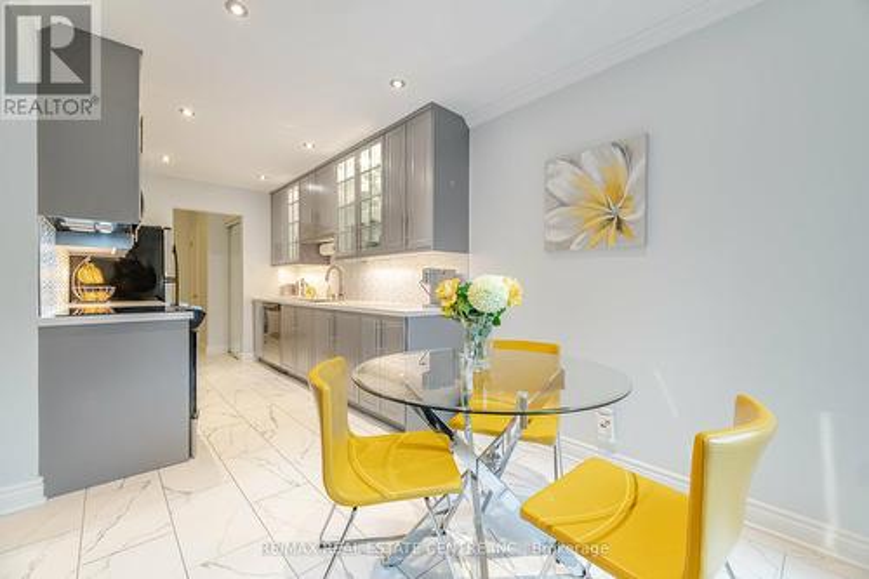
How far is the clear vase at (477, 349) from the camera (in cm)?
157.9
